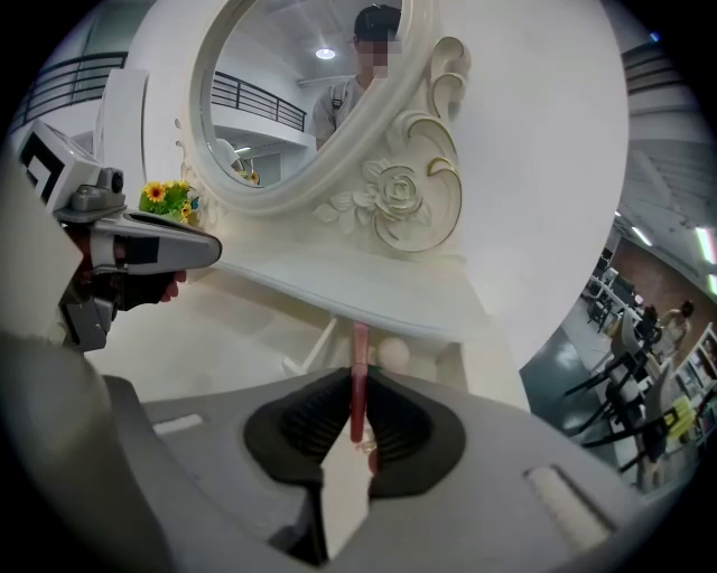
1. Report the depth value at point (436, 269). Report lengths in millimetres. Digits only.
230
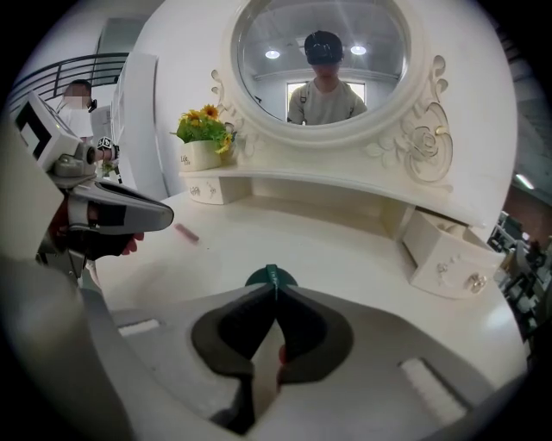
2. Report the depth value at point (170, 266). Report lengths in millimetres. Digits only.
143
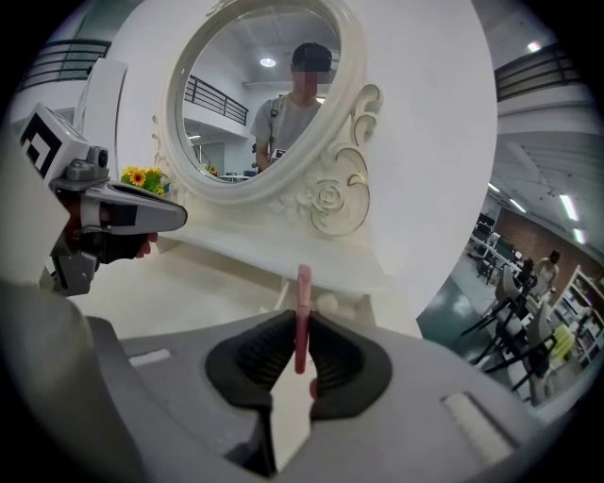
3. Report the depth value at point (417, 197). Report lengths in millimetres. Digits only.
233
